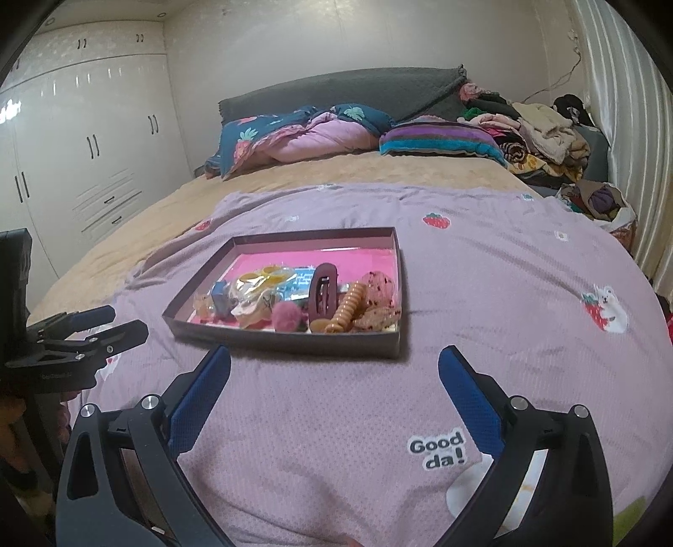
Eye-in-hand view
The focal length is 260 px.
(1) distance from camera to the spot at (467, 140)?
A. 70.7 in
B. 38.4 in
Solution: B
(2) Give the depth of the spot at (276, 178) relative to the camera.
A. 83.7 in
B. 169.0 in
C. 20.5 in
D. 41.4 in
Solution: D
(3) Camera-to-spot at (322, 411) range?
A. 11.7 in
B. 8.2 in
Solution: B
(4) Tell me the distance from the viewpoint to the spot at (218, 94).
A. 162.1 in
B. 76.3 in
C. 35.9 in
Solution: B
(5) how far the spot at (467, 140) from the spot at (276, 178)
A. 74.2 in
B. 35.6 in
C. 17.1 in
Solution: B
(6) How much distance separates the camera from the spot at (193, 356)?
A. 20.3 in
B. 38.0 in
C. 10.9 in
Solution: C
